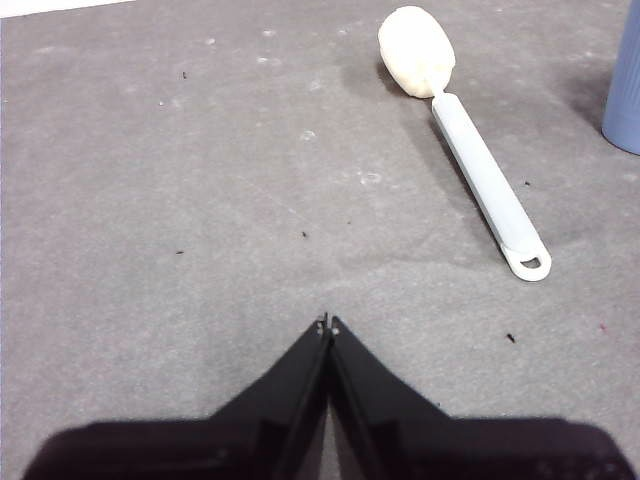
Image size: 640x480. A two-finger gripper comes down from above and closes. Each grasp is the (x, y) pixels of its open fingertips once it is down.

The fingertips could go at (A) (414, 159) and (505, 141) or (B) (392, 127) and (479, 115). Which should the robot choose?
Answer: A

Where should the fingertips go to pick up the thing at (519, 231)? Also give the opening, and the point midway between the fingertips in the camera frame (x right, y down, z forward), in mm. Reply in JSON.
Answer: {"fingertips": [[447, 182], [507, 174]], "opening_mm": 39, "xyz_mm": [95, -39, 289]}

